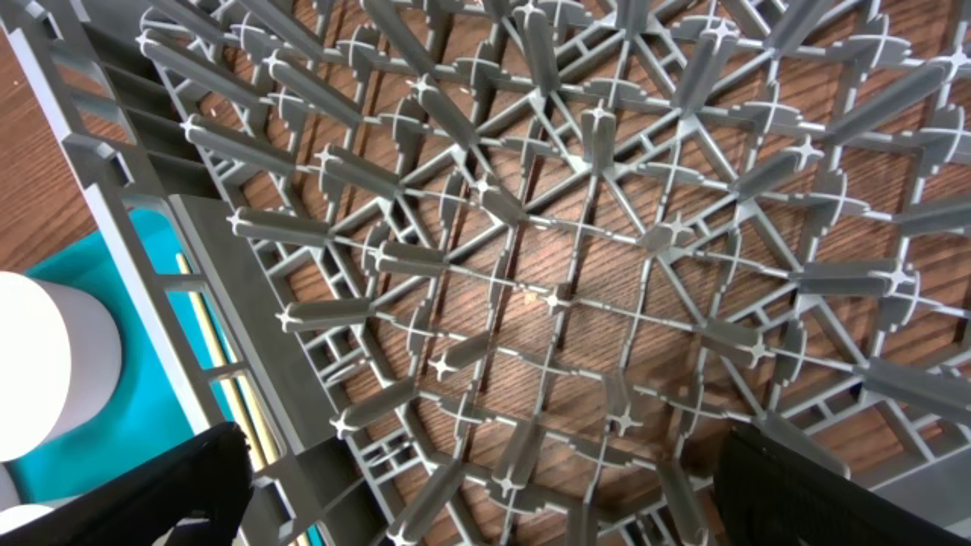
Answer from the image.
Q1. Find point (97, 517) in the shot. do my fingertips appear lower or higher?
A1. higher

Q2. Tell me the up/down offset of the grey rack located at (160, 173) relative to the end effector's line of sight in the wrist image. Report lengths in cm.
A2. 0.6 up

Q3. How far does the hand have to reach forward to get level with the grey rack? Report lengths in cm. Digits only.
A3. 20.3

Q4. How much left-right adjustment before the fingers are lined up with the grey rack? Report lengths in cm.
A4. 18.4 to the left

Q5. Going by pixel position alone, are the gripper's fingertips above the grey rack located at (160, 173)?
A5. no

